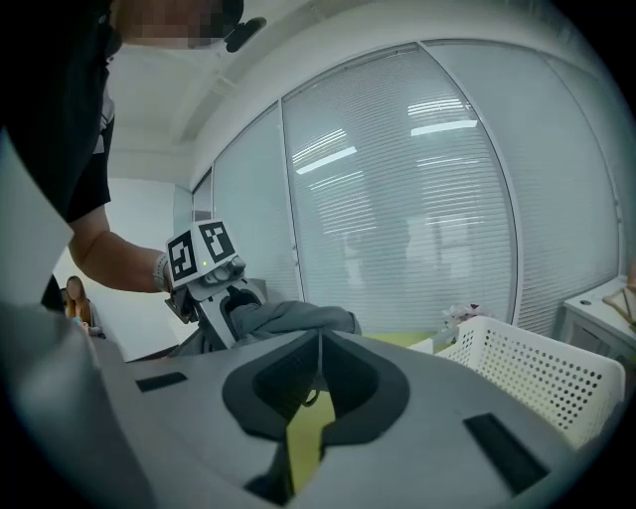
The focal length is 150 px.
The depth of the surface at (259, 358) is 6.2 centimetres.
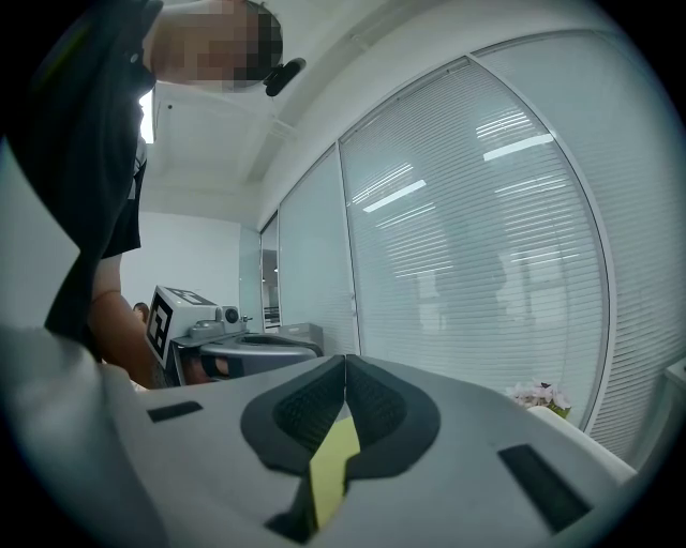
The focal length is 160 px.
The depth of the surface at (230, 201) is 225.2 centimetres.
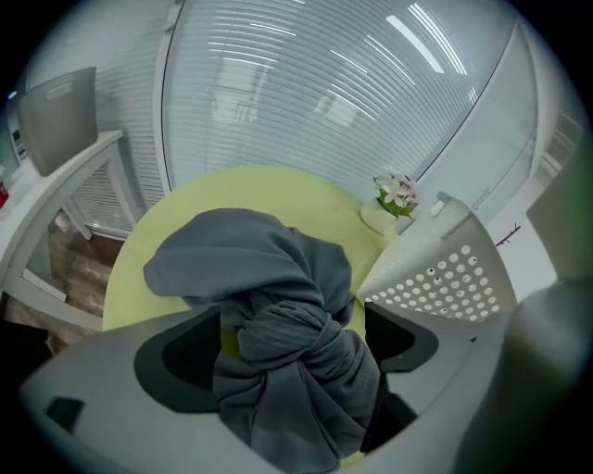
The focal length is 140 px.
The depth of the surface at (231, 194) is 29.0 centimetres.
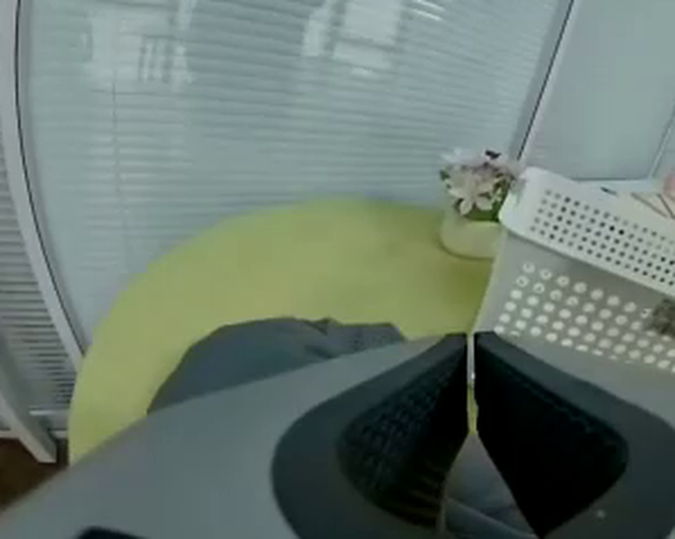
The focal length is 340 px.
The depth of the surface at (287, 246) is 57.3 centimetres.
